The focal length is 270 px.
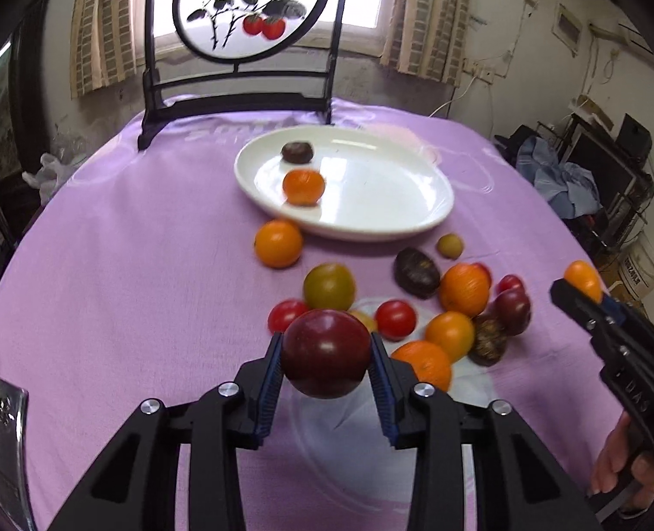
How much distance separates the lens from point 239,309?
0.187 meters

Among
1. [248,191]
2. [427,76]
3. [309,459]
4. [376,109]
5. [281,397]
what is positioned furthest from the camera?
[427,76]

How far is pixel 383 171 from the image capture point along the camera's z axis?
34.1 cm

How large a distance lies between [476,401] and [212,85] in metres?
1.219

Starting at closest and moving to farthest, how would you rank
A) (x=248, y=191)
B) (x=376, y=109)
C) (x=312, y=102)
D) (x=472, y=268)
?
(x=472, y=268) → (x=248, y=191) → (x=312, y=102) → (x=376, y=109)

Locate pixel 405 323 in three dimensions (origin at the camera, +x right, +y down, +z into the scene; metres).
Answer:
(0.054, 0.040, 0.174)

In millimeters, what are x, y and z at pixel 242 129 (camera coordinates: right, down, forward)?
(-144, -235, 396)

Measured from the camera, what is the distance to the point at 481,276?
0.188 metres

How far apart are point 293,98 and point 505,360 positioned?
50.5cm

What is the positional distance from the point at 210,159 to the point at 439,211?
0.983 ft

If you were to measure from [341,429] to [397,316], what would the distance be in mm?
84

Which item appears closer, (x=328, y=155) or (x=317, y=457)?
(x=317, y=457)

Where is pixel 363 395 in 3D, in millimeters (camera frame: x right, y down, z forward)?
(24, 84, 157)

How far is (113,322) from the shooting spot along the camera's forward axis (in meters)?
0.157

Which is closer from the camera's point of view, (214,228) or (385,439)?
(385,439)

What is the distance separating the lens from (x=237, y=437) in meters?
0.061

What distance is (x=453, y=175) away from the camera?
0.376m

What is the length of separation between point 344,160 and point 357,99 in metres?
0.844

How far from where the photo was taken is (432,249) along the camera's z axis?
260 millimetres

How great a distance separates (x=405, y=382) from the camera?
8.1 cm

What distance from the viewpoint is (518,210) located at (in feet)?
1.134

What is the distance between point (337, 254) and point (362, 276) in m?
0.031

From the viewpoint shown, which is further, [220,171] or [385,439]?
[220,171]
